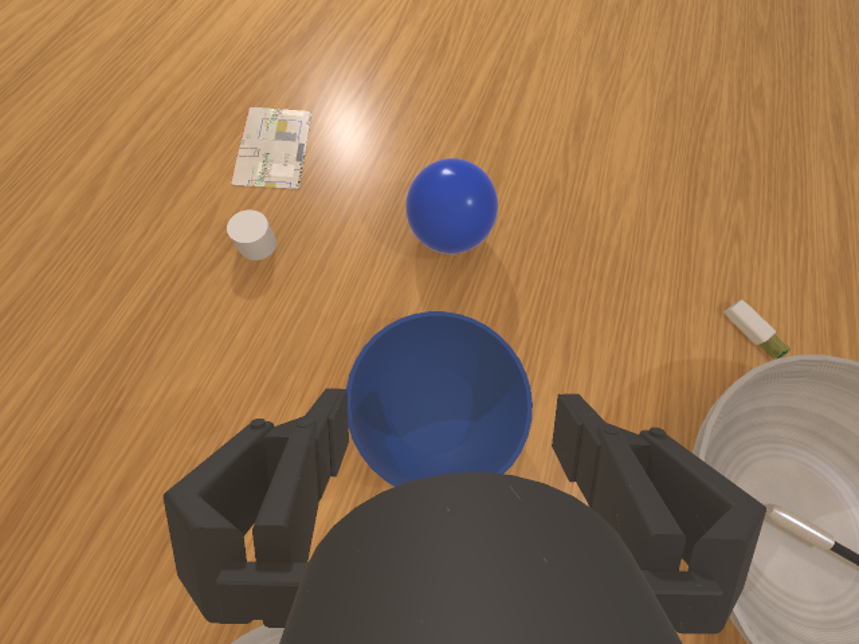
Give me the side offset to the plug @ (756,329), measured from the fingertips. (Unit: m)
That's 0.23 m right.
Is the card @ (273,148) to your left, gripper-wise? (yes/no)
Yes
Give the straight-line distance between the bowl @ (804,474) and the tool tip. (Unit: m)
0.27 m, roughly.
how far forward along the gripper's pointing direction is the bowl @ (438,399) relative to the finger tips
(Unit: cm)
Roughly 10 cm ahead of the tips.
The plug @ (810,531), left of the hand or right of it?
Easy: right.
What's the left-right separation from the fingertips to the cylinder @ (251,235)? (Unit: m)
0.13 m left.
